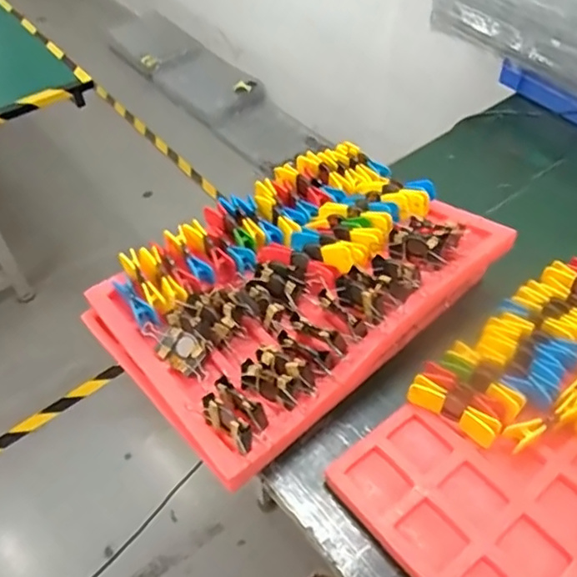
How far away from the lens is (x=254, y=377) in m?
0.69

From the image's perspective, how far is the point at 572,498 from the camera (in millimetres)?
654

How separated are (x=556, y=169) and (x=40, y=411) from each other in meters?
1.40

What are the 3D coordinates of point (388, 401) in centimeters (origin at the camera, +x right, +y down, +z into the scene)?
(13.4, 15.1, 77.8)

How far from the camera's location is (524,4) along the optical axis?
1081 mm

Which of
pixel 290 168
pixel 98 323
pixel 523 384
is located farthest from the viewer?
pixel 290 168

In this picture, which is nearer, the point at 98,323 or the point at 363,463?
the point at 363,463

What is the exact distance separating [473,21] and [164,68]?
1.69 m

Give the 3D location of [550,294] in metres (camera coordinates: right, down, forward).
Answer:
(0.359, 0.009, 0.797)

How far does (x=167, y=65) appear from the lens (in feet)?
8.36

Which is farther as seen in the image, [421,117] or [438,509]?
[421,117]

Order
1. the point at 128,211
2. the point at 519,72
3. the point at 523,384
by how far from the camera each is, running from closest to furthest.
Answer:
1. the point at 523,384
2. the point at 519,72
3. the point at 128,211

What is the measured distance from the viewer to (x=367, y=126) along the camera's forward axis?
233.5 cm

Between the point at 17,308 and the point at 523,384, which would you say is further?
the point at 17,308

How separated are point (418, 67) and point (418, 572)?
75.31 inches

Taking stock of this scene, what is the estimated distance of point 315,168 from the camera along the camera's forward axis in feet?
3.05

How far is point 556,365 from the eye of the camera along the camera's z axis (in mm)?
733

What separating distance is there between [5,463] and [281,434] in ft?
3.75

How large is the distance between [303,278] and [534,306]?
0.31 metres

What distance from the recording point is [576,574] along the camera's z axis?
1.979 feet

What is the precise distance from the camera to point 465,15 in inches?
47.50

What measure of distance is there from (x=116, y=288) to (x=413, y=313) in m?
0.40

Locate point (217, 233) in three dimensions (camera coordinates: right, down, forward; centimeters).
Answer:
(-10.4, -7.9, 84.6)
